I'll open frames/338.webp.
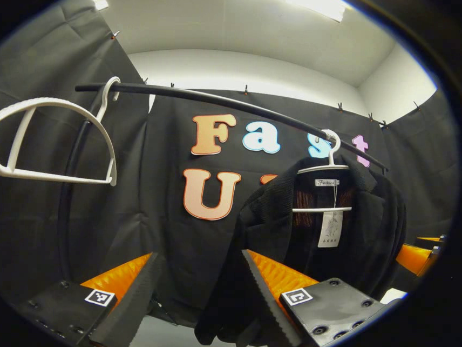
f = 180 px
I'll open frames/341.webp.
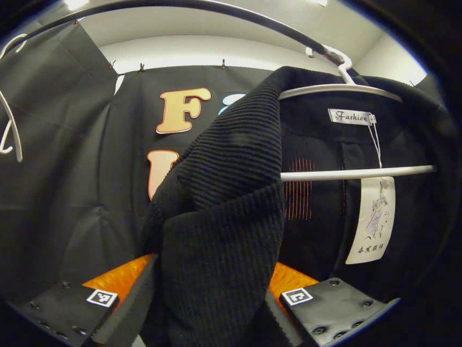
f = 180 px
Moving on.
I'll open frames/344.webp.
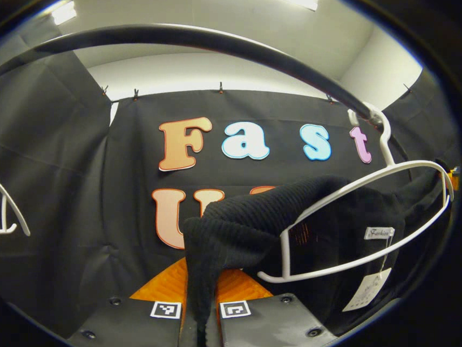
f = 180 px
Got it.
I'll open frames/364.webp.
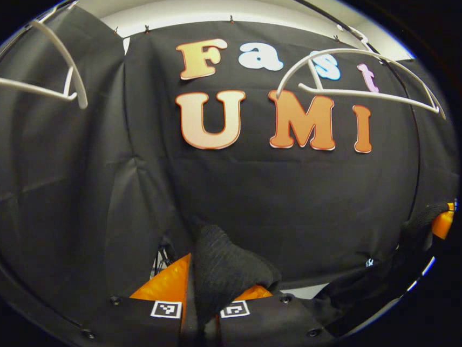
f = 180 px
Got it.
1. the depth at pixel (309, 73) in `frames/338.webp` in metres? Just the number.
1.890
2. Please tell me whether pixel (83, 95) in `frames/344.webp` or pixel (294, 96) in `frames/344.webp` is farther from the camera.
pixel (294, 96) in `frames/344.webp`
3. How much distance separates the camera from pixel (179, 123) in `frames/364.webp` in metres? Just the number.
0.830
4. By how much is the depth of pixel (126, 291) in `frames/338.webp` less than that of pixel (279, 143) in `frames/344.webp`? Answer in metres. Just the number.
0.835
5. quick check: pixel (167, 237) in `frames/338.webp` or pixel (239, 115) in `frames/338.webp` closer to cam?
pixel (167, 237) in `frames/338.webp`
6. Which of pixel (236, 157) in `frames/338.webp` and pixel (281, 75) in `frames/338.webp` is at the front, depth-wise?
pixel (236, 157) in `frames/338.webp`
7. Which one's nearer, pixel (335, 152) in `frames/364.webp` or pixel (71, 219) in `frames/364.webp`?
pixel (71, 219) in `frames/364.webp`
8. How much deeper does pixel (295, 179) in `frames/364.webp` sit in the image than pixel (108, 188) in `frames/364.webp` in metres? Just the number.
0.196
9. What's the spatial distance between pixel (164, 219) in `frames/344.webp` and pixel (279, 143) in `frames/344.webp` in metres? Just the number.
0.733
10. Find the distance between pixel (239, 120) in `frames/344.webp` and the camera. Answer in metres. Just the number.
0.951
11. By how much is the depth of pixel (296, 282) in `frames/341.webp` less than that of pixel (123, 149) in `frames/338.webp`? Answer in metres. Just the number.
0.736
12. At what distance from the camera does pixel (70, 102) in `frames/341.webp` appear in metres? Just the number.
0.473
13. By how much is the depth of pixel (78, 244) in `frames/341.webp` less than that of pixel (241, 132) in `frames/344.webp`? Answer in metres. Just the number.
0.414
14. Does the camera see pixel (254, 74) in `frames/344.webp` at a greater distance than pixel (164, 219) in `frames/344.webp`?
yep
